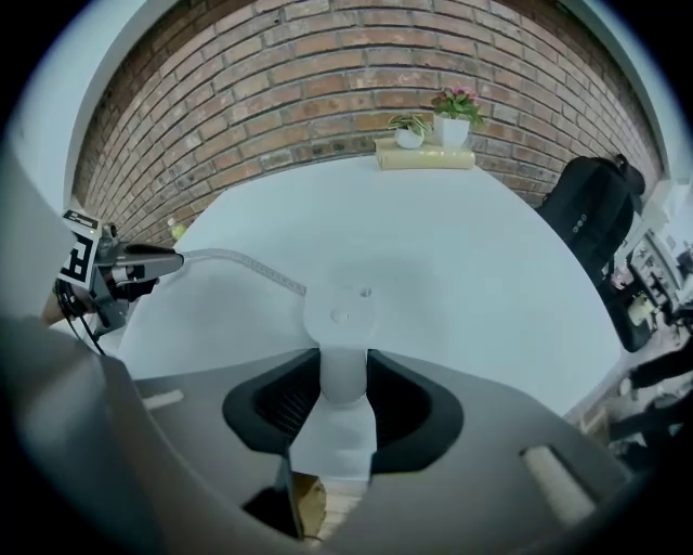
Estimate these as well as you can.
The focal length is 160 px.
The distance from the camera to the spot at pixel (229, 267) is 0.210m.
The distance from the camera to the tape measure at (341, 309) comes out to 0.116m.
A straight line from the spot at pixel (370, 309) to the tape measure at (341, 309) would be 0.021m long.
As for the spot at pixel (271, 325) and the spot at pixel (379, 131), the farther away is the spot at pixel (379, 131).
